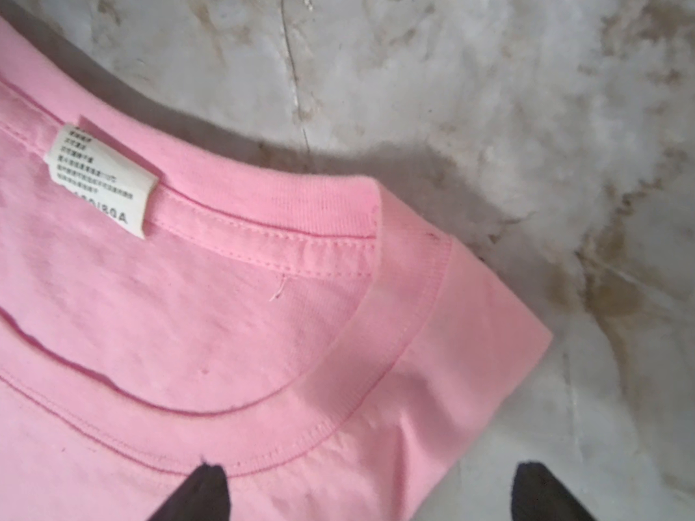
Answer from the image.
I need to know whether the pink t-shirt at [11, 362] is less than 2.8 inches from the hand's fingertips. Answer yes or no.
no
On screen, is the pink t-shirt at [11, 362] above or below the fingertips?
above
